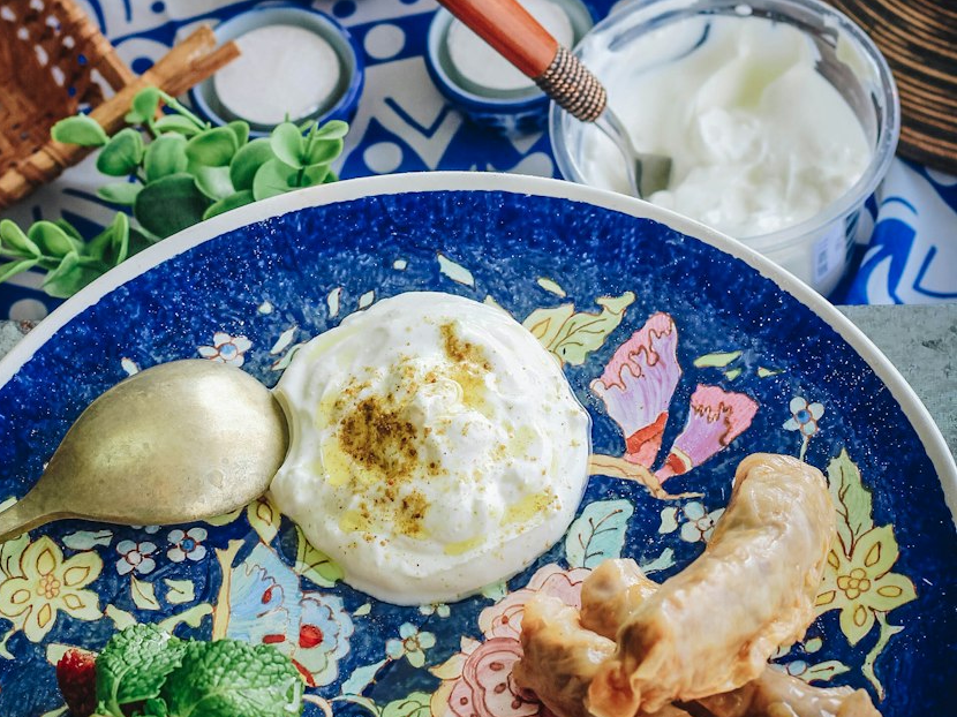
> Compute the depth of the plastic tub of yogurt in camera coordinates. No need to be exact.
about 692 mm
